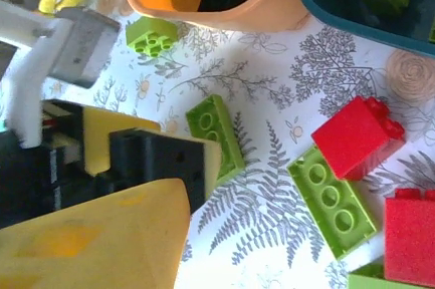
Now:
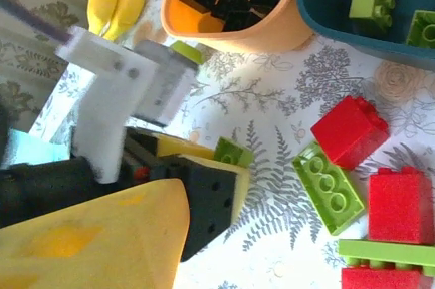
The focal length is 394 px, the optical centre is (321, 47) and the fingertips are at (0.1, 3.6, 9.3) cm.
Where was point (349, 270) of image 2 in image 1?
out of view
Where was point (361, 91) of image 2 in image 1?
[370, 85]
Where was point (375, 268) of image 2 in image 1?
out of view
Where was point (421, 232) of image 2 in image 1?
out of view
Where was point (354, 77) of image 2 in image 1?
[361, 67]
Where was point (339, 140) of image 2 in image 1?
[347, 152]
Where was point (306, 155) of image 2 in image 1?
[305, 159]
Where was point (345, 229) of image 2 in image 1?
[352, 251]
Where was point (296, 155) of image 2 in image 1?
[293, 159]
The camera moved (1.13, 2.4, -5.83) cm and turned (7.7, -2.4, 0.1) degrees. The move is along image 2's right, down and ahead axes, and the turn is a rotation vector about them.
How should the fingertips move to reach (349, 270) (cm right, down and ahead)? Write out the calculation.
Same point in image 1: out of view, so can't triangulate
Estimated depth ≈ 22.9 cm
Right of the camera = (x - centre x) * depth / focal length = (349 - 321) * 22.9 / 394 = 1.6 cm
Down from the camera = (y - centre y) * depth / focal length = (270 - 47) * 22.9 / 394 = 13.0 cm
From the fingertips = (right, down, depth) - fingertips = (1.6, 13.0, 22.9) - (0.1, 3.6, 9.3) = (1.5, 9.4, 13.6) cm
Would closing now pinch that exact spot? no
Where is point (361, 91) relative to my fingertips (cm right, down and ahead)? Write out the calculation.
Same point in image 1: (370, 85)
Lens distortion: small
Corrected for the turn = (370, 85) rotated by (-7.7, 2.4, -0.1) degrees = (388, 140)
Parallax in y = 140 - 91 = 49 px
Pixels from centre = 140 - 47 = 93 px
Depth = (focal length * move down - pixels from centre * move ahead) / parallax = (394 * 2.4 - 93 * (-5.83)) / 49 = (945.6 - (-542.19)) / 49 = 1487.79 / 49 = 30.4 cm
Right of the camera = (x - centre x) * depth / focal length = (361 - 321) * 30.4 / 394 = 3.1 cm
Down from the camera = (y - centre y) * depth / focal length = (91 - 47) * 30.4 / 394 = 3.4 cm
From the fingertips = (right, down, depth) - fingertips = (3.1, 3.4, 30.4) - (0.1, 3.6, 9.3) = (3.0, -0.2, 21.1) cm
Would closing now pinch that exact spot? no
